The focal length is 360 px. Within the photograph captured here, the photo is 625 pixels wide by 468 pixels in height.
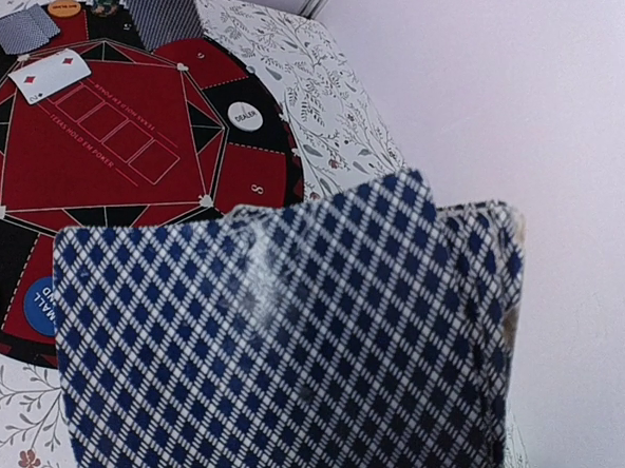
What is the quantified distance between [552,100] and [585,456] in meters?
0.531

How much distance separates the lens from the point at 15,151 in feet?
0.819

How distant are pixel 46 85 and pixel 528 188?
61.3 centimetres

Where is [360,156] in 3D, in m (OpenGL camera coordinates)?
(0.072, 0.116, -0.526)

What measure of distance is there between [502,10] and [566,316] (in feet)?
1.494

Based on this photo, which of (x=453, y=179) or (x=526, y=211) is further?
(x=453, y=179)

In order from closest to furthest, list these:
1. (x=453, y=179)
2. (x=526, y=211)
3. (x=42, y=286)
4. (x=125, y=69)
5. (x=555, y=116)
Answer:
(x=42, y=286), (x=125, y=69), (x=555, y=116), (x=526, y=211), (x=453, y=179)

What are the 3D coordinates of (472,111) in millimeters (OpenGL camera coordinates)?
(243, 186, -488)

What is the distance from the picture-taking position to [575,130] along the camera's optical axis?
14.63 inches

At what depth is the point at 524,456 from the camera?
43.8 cm

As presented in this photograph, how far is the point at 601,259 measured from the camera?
364mm

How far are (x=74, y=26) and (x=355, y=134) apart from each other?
0.444m

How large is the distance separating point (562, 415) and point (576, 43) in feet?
1.746

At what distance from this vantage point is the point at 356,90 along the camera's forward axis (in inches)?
24.50

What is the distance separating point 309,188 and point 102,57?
1.015 ft

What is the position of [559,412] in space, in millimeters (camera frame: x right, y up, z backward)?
(371, -272, -408)

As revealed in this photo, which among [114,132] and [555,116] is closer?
[114,132]

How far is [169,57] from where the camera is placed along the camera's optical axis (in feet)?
1.328

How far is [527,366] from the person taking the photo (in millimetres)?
453

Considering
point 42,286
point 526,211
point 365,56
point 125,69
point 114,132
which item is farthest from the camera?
point 365,56

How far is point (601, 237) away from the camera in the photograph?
36.2cm

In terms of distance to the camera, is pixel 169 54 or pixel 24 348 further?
pixel 169 54

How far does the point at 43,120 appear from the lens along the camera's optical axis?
0.277 m
